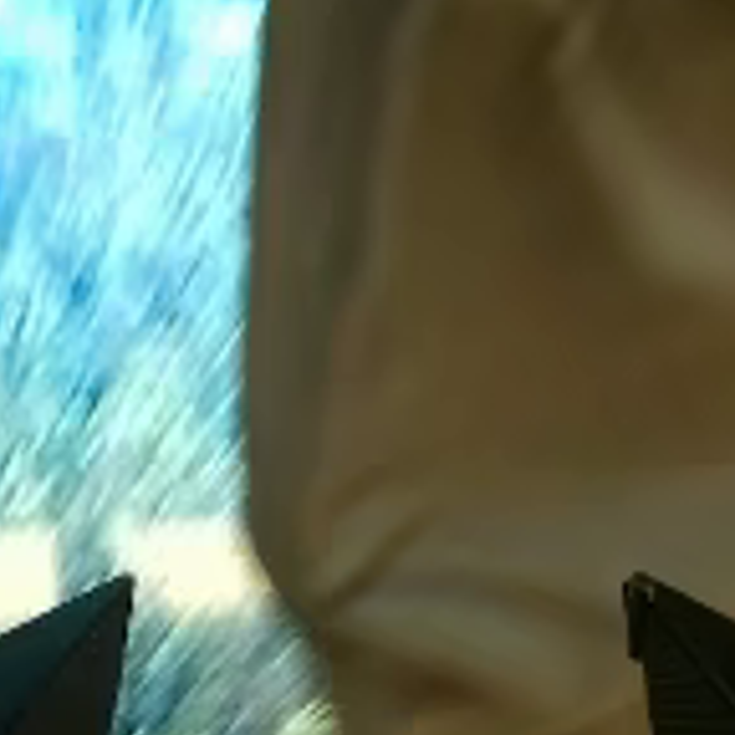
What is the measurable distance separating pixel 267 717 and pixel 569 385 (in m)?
0.116

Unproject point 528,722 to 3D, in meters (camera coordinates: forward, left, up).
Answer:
(0.333, -0.044, -0.097)

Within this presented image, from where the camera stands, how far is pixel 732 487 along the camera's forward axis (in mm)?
329

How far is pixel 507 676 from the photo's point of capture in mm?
328

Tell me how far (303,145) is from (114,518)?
99mm

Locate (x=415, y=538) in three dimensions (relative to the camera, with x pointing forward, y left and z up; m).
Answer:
(0.317, -0.013, -0.044)

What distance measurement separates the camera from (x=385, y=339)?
0.982ft

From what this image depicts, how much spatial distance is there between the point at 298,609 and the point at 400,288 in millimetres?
86

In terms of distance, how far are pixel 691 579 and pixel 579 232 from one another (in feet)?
0.331

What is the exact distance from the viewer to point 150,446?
293 mm

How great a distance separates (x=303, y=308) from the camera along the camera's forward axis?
29.3cm

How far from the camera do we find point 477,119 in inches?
11.34

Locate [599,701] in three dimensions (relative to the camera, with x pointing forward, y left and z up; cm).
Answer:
(33.3, -6.4, -9.2)

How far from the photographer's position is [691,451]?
1.071 feet

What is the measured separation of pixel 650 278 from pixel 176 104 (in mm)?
124

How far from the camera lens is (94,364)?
285mm

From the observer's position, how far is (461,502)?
31.8 cm

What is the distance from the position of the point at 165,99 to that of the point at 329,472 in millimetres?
98
